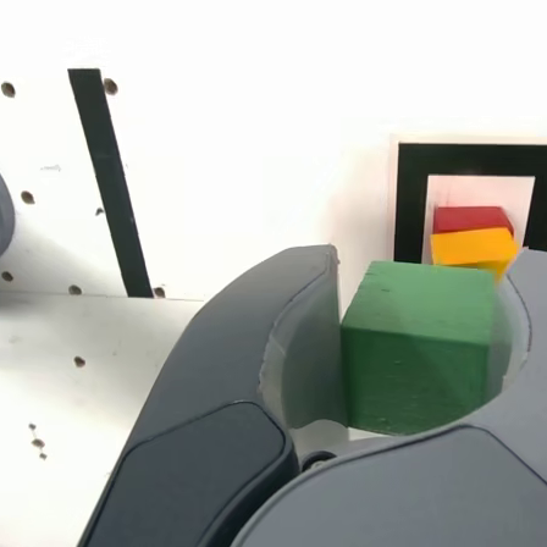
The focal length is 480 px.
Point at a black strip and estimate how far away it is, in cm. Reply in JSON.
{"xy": [87, 79], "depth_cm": 27.5}
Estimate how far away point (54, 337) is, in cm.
37.0
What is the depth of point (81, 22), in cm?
26.0
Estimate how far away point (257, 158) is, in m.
0.286
